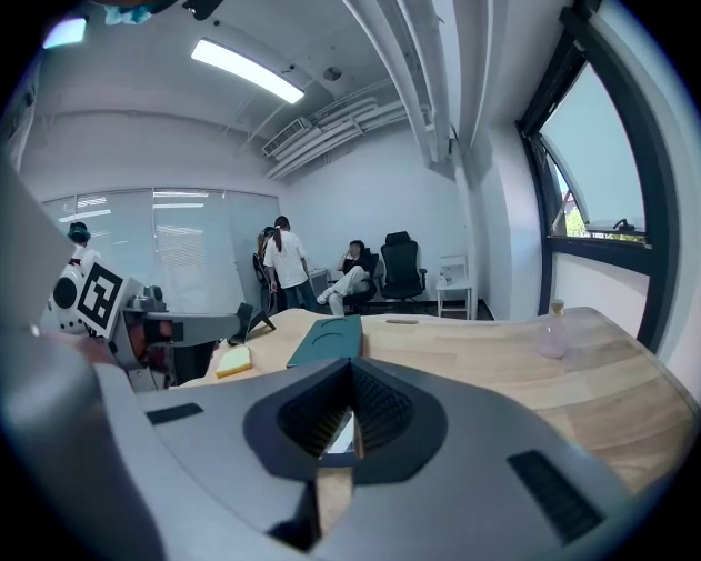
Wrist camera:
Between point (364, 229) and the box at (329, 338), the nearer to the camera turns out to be the box at (329, 338).
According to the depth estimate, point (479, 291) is 1.96 m from the camera.
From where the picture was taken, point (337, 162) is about 2.57 m away.
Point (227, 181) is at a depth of 2.20 m.
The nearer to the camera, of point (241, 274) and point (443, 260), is point (443, 260).
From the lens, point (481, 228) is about 1.65 m away.
